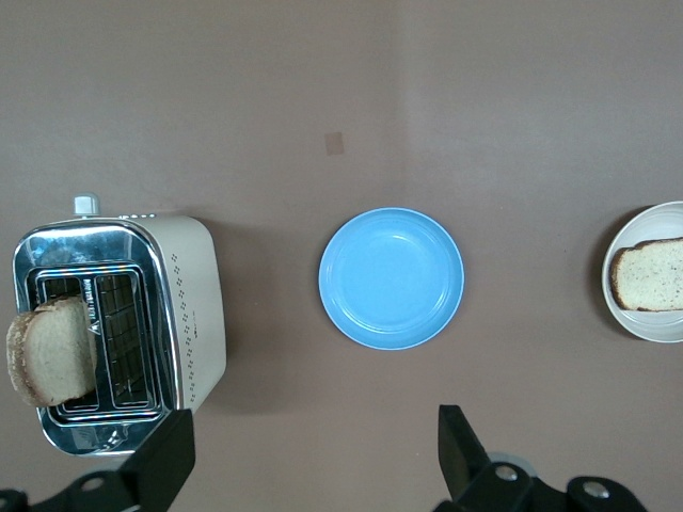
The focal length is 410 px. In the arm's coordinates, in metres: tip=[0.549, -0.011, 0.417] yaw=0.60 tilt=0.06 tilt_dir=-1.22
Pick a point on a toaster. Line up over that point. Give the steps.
Toaster: pixel (143, 271)
Going straight down, the gripper lands at: (341, 262)
Offset right in the image: about -0.191 m
Offset up in the image: about 0.019 m (measured parallel to the ground, though from here the point appears below the landing spot)
Image right, in the arm's axes = (cos(yaw), sin(yaw)) = (cos(0.60), sin(0.60)) = (0.825, 0.565)
Image up, in the arm's axes = (-sin(yaw), cos(yaw)) = (-0.565, 0.825)
Move = offset right * image right + offset up * image up = -0.191 * (0.825, 0.565) + 0.019 * (-0.565, 0.825) = (-0.168, -0.092) m
New position = tip + move = (0.549, -0.011) + (-0.168, -0.092) = (0.381, -0.103) m
Distance to move = sqrt((-0.168)^2 + (-0.092)^2) = 0.192 m
Lined up before the move (within 0.02 m)? 0.192 >= 0.02, so no
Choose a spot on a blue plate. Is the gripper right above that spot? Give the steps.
Blue plate: pixel (392, 272)
Going straight down, the gripper lands at: (341, 262)
Offset right in the image: about 0.071 m
Offset up in the image: about -0.016 m
Image right, in the arm's axes = (cos(yaw), sin(yaw)) = (cos(0.60), sin(0.60)) = (0.825, 0.565)
Image up, in the arm's axes = (-sin(yaw), cos(yaw)) = (-0.565, 0.825)
Move = offset right * image right + offset up * image up = 0.071 * (0.825, 0.565) + (-0.016) * (-0.565, 0.825) = (0.068, 0.027) m
New position = tip + move = (0.549, -0.011) + (0.068, 0.027) = (0.617, 0.016) m
Distance to move = sqrt(0.068^2 + 0.027^2) = 0.073 m
Lined up (within 0.02 m)? 0.073 >= 0.02, so no
